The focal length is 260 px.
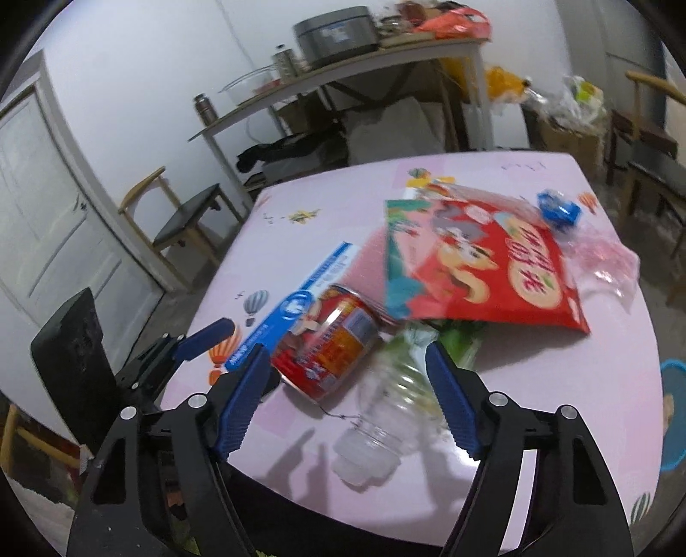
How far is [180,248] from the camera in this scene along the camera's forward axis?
1.347 metres

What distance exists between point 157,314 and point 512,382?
6.094 feet

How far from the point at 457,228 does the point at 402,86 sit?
1602 millimetres

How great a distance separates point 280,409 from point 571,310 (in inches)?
10.96

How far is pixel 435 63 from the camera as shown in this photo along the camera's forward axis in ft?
3.410

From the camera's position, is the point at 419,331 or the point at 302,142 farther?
the point at 302,142

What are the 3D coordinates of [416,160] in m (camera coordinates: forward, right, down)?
(0.480, 0.131, -0.242)

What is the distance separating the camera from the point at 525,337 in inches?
7.69

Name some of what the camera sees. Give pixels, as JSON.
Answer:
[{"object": "white door", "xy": [47, 206]}]

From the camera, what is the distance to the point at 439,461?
15.6 centimetres

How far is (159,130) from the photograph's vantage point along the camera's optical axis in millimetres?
1111

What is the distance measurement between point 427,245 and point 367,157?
110.9cm

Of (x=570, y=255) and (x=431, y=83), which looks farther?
(x=431, y=83)

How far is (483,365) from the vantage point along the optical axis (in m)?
0.196

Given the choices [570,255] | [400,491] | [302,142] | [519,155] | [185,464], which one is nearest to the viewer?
[185,464]

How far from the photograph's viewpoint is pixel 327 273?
0.947 ft

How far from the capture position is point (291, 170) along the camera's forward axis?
1100mm

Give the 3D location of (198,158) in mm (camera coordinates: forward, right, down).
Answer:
(1399, -1005, -810)
